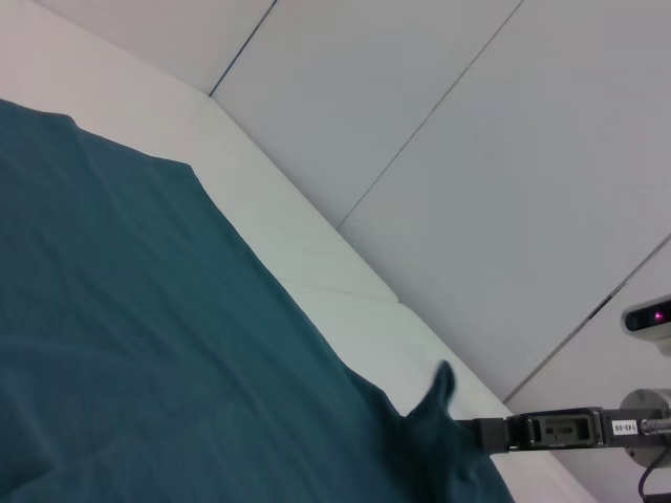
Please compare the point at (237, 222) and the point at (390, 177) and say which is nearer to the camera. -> The point at (237, 222).
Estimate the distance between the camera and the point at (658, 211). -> 82.8 cm.
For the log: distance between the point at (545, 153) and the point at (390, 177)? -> 24.3 cm.
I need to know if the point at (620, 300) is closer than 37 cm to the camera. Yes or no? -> No.
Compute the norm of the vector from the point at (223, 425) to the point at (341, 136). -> 76.3 cm.
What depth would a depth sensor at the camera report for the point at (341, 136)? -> 109.3 cm.
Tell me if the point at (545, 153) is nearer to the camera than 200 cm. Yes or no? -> Yes.
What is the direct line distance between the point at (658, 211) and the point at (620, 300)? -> 12.4 cm.
